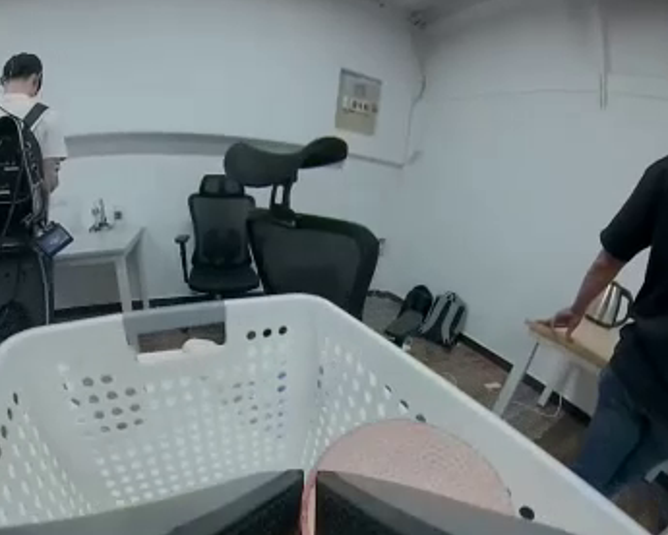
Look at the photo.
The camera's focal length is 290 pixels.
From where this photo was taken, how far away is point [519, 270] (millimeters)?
2142
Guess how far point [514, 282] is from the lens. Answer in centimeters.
217.5
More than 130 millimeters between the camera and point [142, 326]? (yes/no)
Yes.
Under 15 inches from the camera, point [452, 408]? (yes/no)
Yes.
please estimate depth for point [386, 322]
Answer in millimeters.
2712
